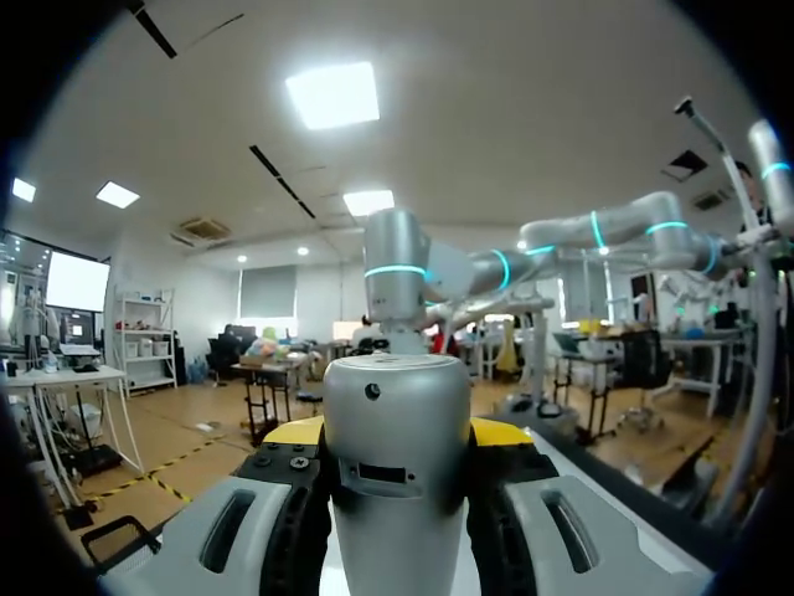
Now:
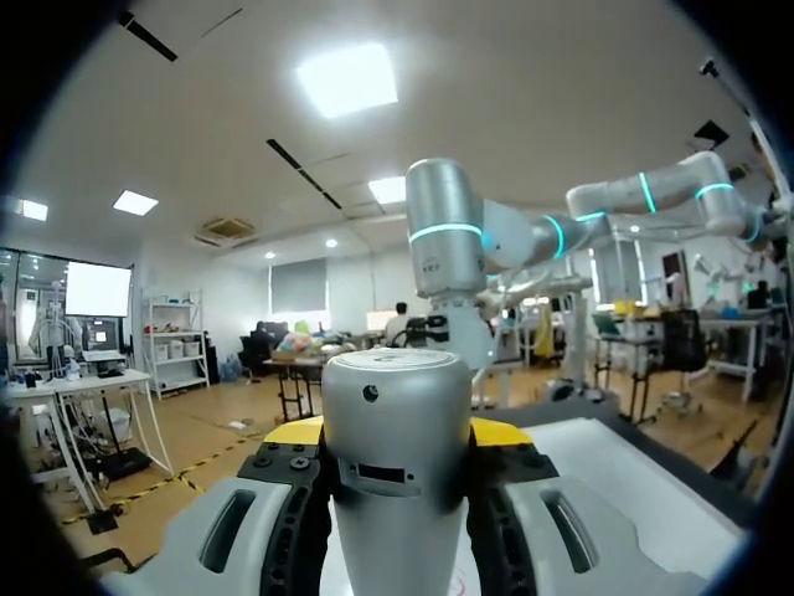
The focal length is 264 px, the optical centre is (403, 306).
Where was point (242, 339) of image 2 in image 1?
[210, 341]
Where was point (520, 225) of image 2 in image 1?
[463, 263]
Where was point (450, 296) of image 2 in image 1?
[394, 324]
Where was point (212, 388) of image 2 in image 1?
[180, 389]
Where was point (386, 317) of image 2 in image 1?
[352, 327]
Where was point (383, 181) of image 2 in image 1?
[358, 195]
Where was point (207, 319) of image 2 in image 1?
[177, 319]
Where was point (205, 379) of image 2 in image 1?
[173, 379]
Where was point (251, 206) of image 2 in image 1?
[228, 209]
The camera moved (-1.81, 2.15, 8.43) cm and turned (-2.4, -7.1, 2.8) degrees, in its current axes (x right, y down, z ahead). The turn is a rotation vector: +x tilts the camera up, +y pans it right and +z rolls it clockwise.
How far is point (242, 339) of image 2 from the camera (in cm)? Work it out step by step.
In image 1: (210, 341)
Lens distortion: too large to triangulate
Depth ≈ 462.2 cm
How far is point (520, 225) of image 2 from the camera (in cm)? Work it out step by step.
In image 1: (463, 263)
Lens distortion: too large to triangulate
Depth ≈ 35.1 cm
